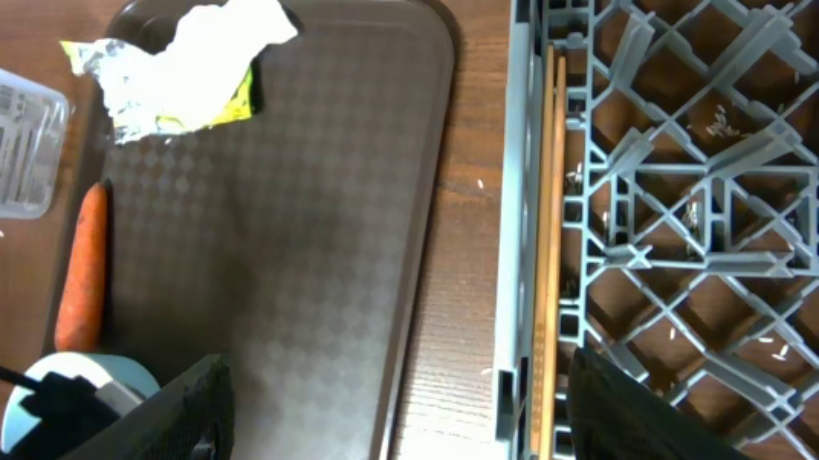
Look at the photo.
Is the dark brown serving tray at pixel [272, 207] still farther away than 17 centimeters along the line the tool tip is pointing? Reply YES or NO.
=> YES
Before grasping the grey rack at pixel [723, 254], should you move the gripper right? Reply YES or NO.
=> YES
fingertips—the thin wooden stick at pixel [550, 69] distance? (Unit: centimetres) Digits only.
=> 25.7
Suppose you drive the end effector forward by 30 centimeters. Would you still come up short of the grey rack at pixel [723, 254]? Reply YES or NO.
=> NO
If I wanted my jaws lined up with the dark brown serving tray at pixel [272, 207], how far would I slide sideways? (Unit: centimetres) Digits only. Use signs: + is left.
=> 9.7
